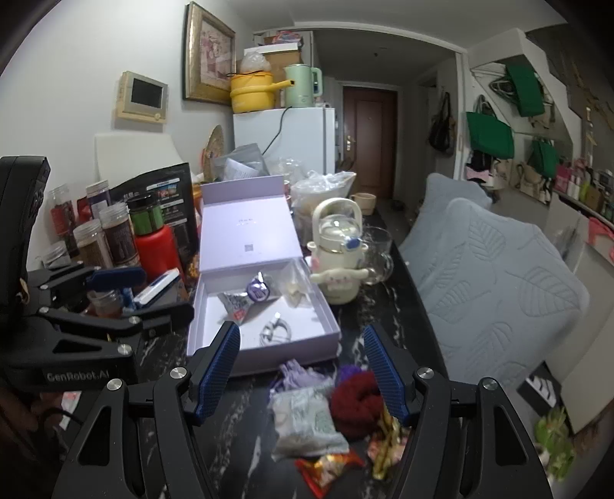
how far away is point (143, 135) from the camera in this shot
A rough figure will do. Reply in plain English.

Somewhere near 54cm.

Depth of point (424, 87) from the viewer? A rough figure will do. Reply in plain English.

219cm or so.

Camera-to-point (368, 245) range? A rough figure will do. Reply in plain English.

45cm.

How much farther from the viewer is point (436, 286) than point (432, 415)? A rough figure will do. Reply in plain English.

Around 47cm, I think.

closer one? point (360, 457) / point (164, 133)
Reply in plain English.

Point (360, 457) is nearer.

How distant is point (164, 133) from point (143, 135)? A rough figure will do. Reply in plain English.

My estimate is 11cm.

